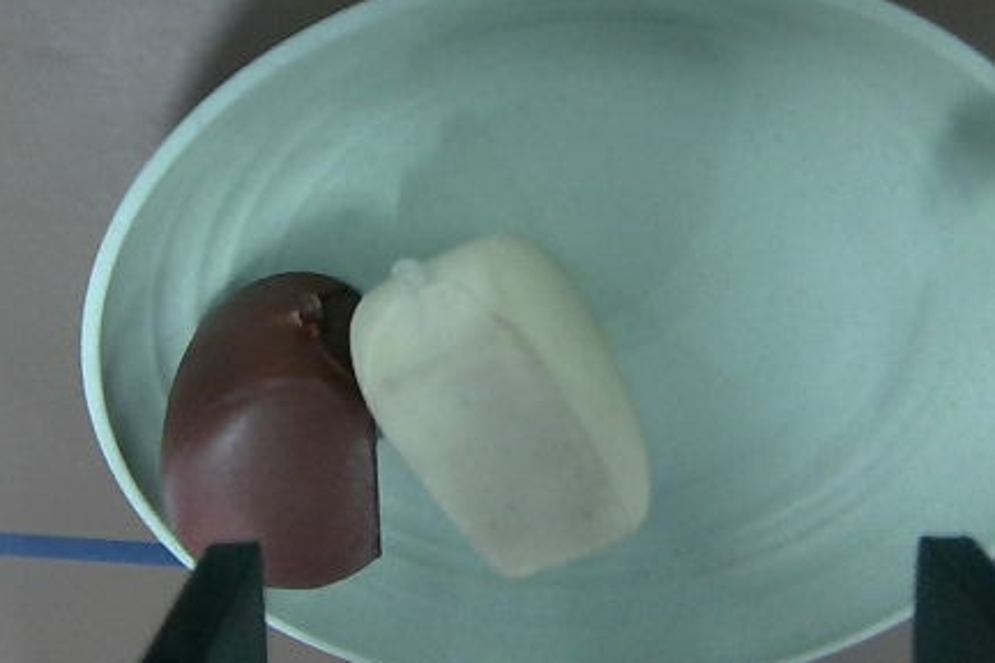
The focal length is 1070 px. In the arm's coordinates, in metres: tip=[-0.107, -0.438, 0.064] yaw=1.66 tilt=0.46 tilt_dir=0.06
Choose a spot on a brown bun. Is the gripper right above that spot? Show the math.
Brown bun: pixel (279, 436)
Spot straight below the gripper: (572, 415)
Offset right in the image ≈ -0.053 m
Offset up in the image ≈ -0.007 m
Image right, in the arm's axes = (cos(yaw), sin(yaw)) = (cos(1.66), sin(1.66)) = (-0.089, 0.996)
Image up, in the arm's axes = (-sin(yaw), cos(yaw)) = (-0.996, -0.089)
Move = offset right · image right + offset up · image up = -0.053 · (-0.089, 0.996) + (-0.007) · (-0.996, -0.089) = (0.012, -0.052) m
New position = tip + move = (-0.107, -0.438) + (0.012, -0.052) = (-0.095, -0.490) m
Distance to move = √(0.012² + (-0.052)²) = 0.053 m
Lined up (within 0.02 m)? 0.053 ≥ 0.02, so no
